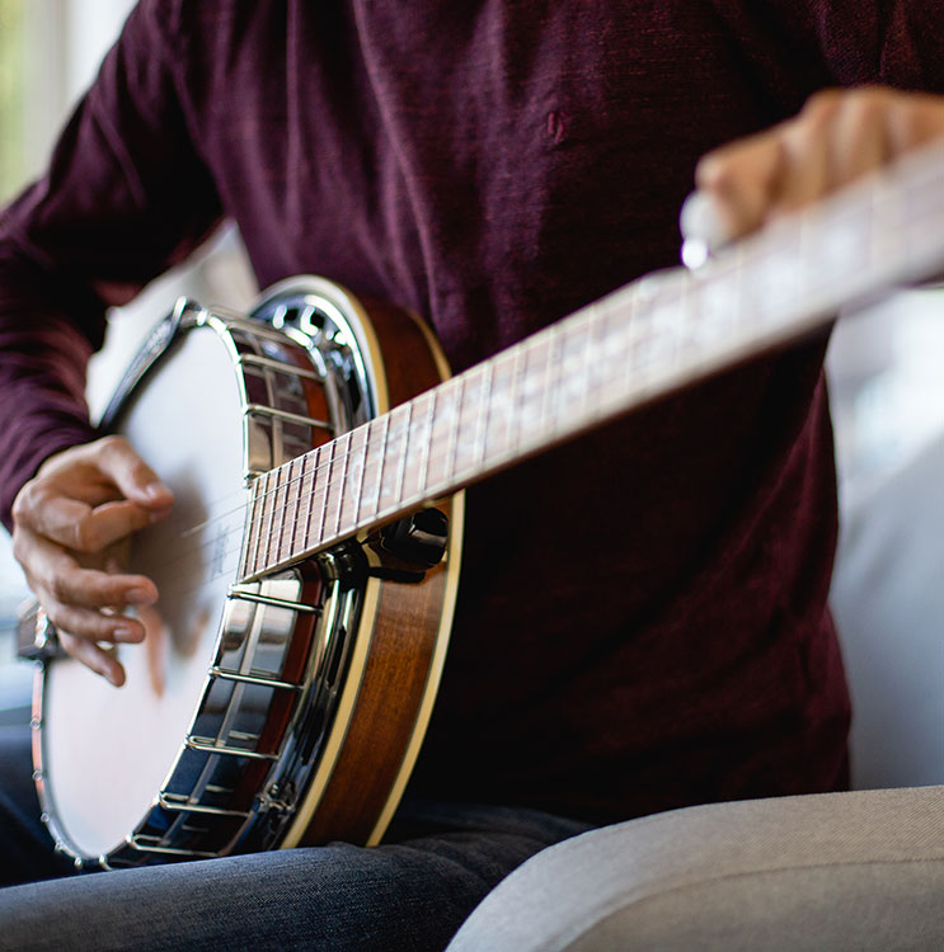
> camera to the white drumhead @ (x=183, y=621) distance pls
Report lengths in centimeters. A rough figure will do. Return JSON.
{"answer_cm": 80}
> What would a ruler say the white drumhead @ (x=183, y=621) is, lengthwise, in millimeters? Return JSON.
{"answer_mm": 275}
